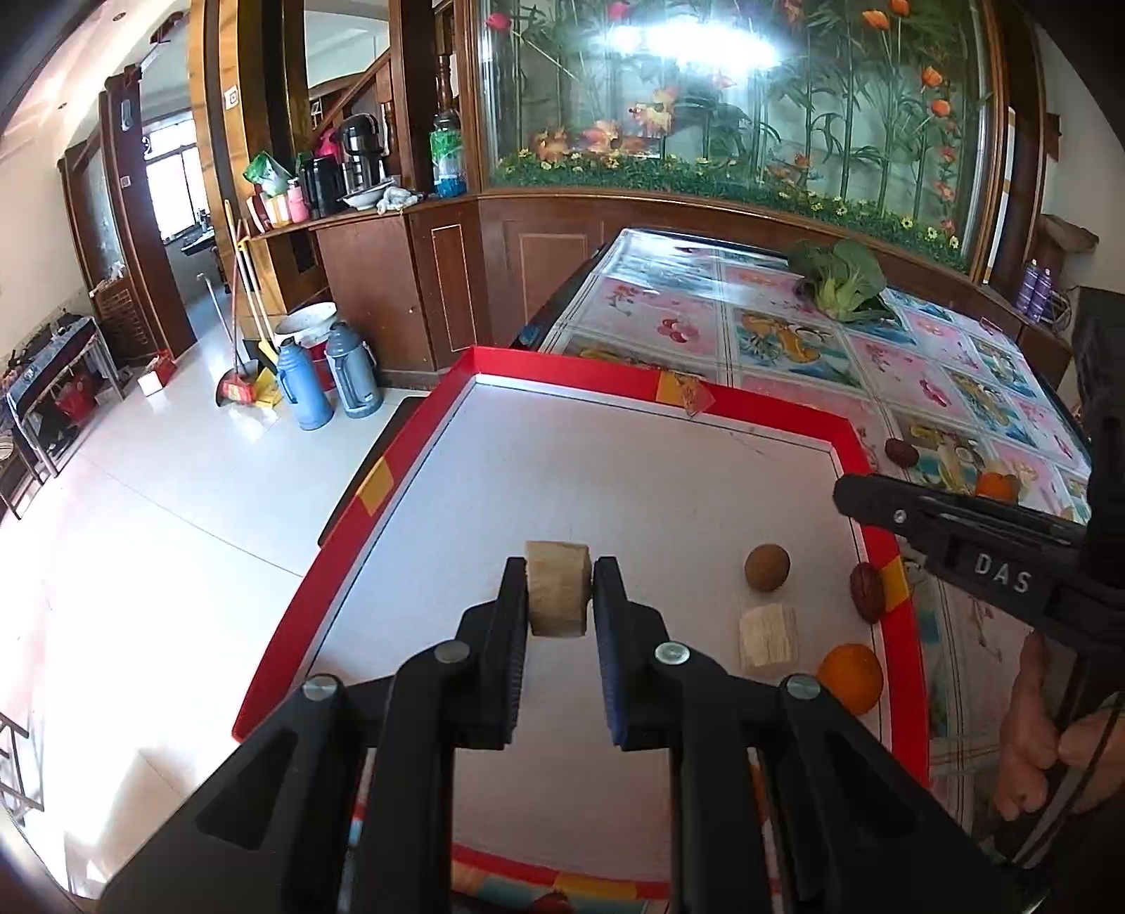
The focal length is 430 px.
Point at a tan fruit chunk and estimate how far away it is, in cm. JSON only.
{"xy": [556, 587], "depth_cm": 10.2}
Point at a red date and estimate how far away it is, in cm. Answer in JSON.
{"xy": [865, 593], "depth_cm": 16.4}
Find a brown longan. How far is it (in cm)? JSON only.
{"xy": [766, 566], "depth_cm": 16.9}
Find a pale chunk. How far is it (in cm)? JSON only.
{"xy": [768, 636], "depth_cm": 14.1}
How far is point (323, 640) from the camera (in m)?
0.15
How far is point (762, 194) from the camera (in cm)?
102.9
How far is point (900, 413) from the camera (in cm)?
28.8
